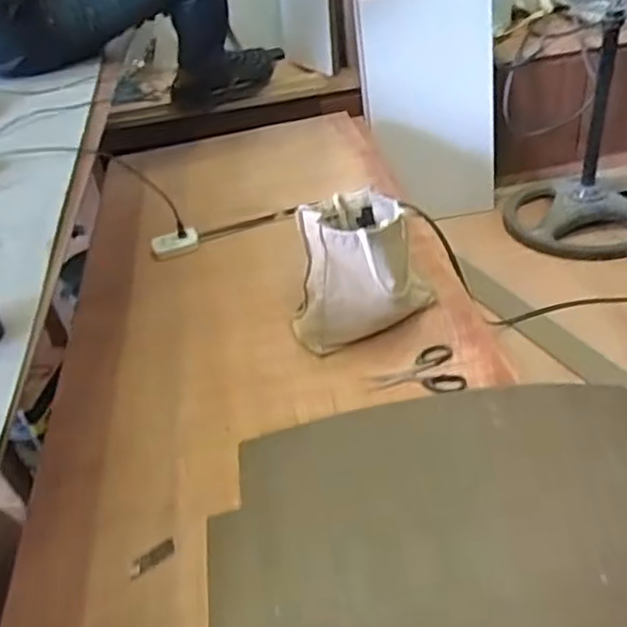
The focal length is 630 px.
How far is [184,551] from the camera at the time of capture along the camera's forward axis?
0.664 meters

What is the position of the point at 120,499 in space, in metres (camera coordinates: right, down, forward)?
(-0.226, 0.219, 0.730)

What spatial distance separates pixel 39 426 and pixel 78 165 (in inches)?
18.92

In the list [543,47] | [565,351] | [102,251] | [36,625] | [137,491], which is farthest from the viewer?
[543,47]

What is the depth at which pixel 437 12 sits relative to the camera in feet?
5.288

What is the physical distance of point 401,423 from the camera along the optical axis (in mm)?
757

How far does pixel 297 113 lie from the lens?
1.683 m

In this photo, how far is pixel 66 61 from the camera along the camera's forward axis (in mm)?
1260

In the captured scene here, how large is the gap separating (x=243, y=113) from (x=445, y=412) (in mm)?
1183

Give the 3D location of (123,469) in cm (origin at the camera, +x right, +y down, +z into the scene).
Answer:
(-23.3, 19.2, 76.4)

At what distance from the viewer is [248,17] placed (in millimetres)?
1799

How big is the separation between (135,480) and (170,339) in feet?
0.913

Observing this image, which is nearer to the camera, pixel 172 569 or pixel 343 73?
pixel 172 569

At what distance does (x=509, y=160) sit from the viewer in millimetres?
1926

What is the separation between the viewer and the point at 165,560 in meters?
0.659

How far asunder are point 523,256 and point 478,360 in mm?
942

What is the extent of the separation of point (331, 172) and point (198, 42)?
1.635 feet

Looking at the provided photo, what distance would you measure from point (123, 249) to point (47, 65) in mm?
425

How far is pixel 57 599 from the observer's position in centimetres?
65.1

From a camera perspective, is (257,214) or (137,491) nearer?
(137,491)

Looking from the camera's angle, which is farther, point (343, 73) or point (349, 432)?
point (343, 73)

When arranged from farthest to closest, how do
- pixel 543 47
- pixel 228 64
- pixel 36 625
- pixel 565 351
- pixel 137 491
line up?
pixel 543 47, pixel 228 64, pixel 565 351, pixel 137 491, pixel 36 625

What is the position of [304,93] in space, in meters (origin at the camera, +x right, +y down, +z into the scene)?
(-0.023, -0.590, 1.693)
